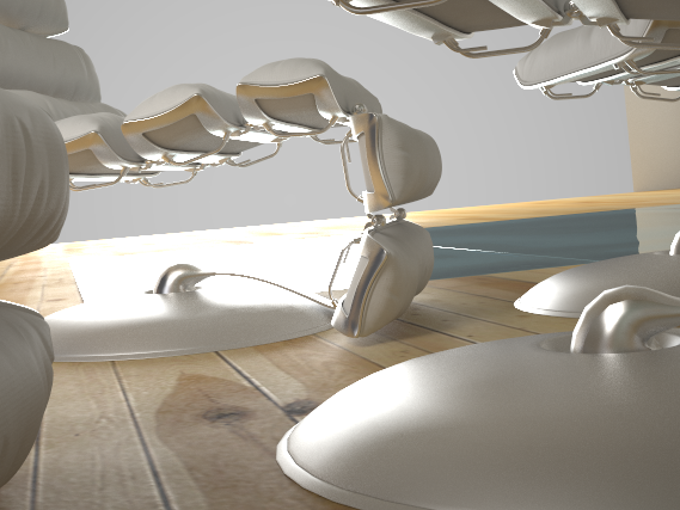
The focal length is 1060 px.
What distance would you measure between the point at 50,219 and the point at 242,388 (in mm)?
473

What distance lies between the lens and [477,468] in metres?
0.68

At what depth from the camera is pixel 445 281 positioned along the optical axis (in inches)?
86.4

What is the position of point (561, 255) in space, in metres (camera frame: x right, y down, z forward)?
(0.54, 0.00, 2.63)

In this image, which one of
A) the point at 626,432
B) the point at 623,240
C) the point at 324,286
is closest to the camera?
the point at 626,432

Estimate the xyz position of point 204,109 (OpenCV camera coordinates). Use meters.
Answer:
(-0.18, -0.19, 1.40)

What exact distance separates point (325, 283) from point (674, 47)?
4.67ft

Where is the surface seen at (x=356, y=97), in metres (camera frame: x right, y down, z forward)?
(0.03, -0.24, 1.61)

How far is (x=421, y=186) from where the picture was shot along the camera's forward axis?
1477mm

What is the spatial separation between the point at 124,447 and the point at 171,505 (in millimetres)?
197

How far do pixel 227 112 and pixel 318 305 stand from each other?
36 cm

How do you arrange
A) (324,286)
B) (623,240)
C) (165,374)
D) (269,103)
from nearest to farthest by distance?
(165,374) → (269,103) → (324,286) → (623,240)

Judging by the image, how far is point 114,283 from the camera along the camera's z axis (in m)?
2.86

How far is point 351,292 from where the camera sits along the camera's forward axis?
4.60 feet

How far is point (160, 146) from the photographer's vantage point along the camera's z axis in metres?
1.47

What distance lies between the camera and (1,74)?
5.16 ft

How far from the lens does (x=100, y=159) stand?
145 centimetres

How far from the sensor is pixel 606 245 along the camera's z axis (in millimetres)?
2827

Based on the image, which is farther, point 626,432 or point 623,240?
point 623,240

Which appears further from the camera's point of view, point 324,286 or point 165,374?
point 324,286

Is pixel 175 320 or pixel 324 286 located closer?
pixel 175 320

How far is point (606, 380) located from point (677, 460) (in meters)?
0.11

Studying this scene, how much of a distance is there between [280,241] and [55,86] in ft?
9.20
